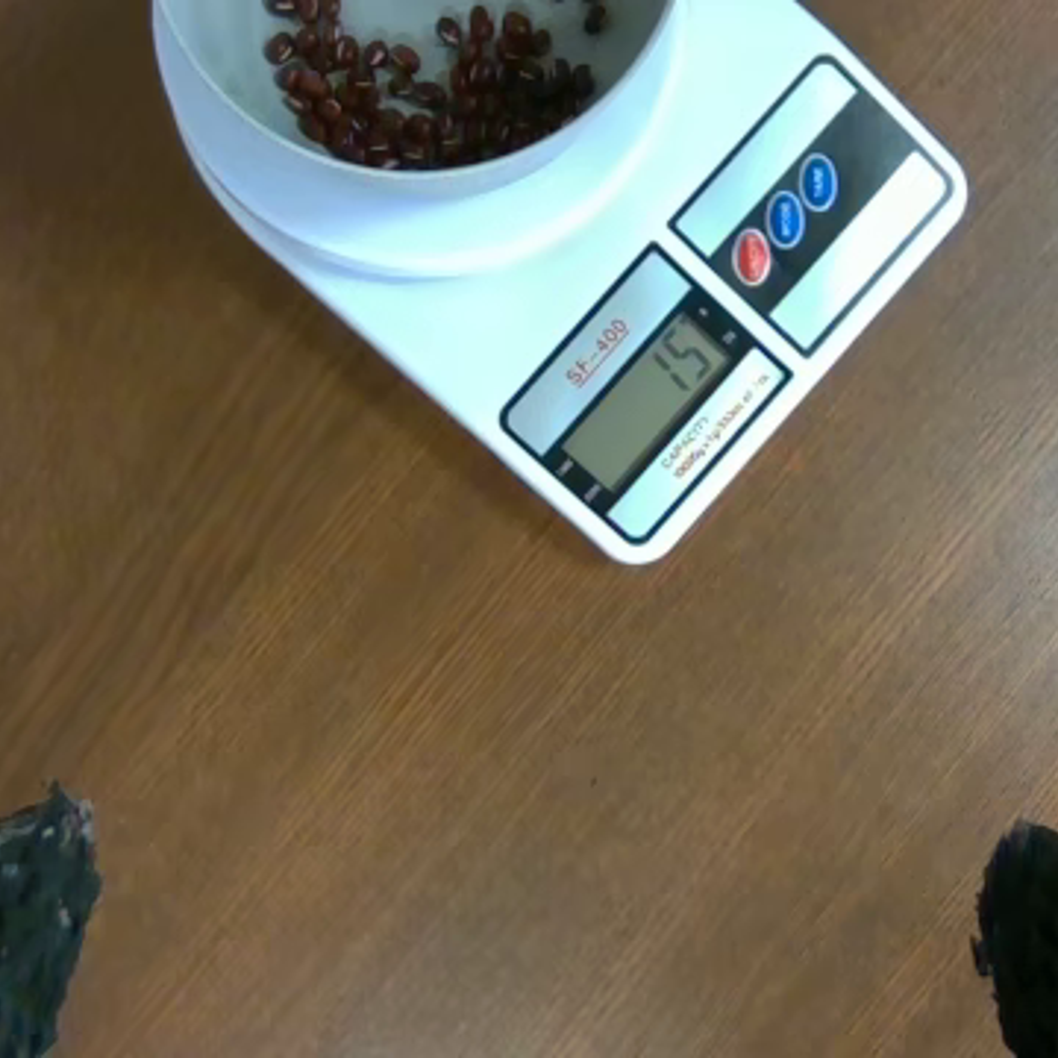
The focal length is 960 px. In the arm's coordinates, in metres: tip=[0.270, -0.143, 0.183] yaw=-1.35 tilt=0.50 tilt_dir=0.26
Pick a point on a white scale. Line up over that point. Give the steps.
White scale: pixel (621, 304)
Spot straight below the gripper: (565, 670)
Error right in the image: about 0.016 m
Error up in the image: about 0.106 m
Image right, in the arm's axes = (cos(yaw), sin(yaw)) = (cos(-1.35), sin(-1.35)) = (0.219, -0.976)
Image up, in the arm's axes = (-sin(yaw), cos(yaw)) = (0.976, 0.219)
Move = error right * image right + error up * image up = 0.016 * (0.219, -0.976) + 0.106 * (0.976, 0.219) = (0.107, 0.008) m
Target = tip + move = (0.270, -0.143) + (0.107, 0.008) = (0.377, -0.135) m
Length of the move = sqrt(0.107^2 + 0.008^2) = 0.107 m
Lined up already (within 0.02 m)? 0.107 >= 0.02, so no
